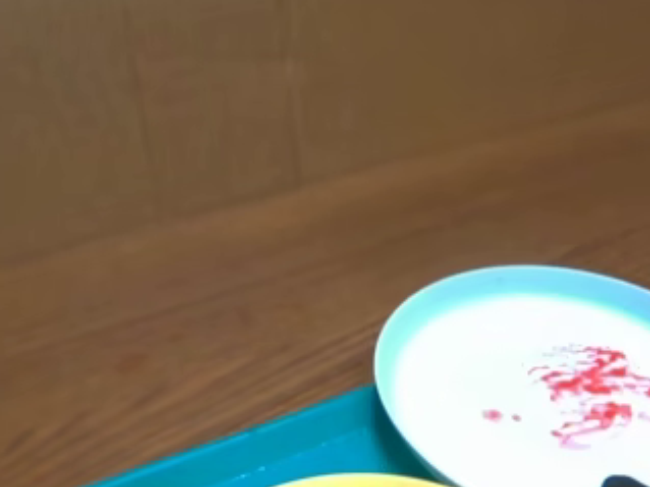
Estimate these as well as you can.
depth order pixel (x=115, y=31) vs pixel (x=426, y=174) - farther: pixel (x=426, y=174)
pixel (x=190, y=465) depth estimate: 32 cm
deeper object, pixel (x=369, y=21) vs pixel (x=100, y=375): pixel (x=369, y=21)
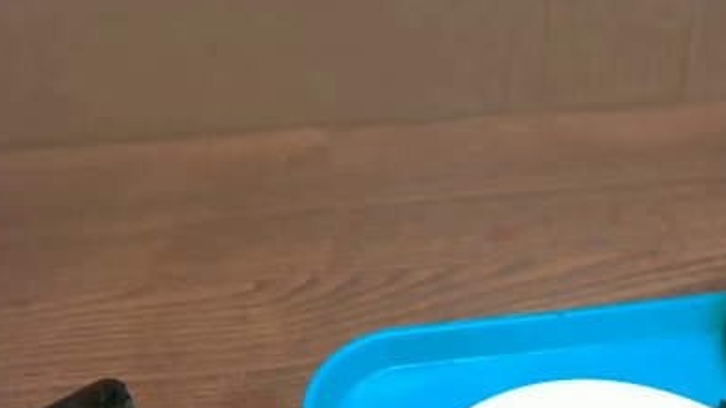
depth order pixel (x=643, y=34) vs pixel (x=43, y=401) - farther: pixel (x=643, y=34)
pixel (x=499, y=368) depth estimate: 31 cm
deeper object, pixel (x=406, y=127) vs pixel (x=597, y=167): pixel (x=406, y=127)
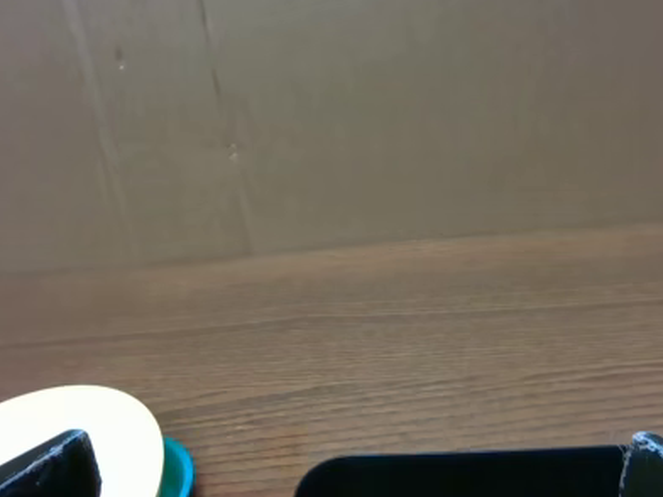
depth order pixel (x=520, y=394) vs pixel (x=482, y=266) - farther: pixel (x=482, y=266)
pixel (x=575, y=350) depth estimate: 40 cm
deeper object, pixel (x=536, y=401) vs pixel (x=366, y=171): pixel (x=366, y=171)
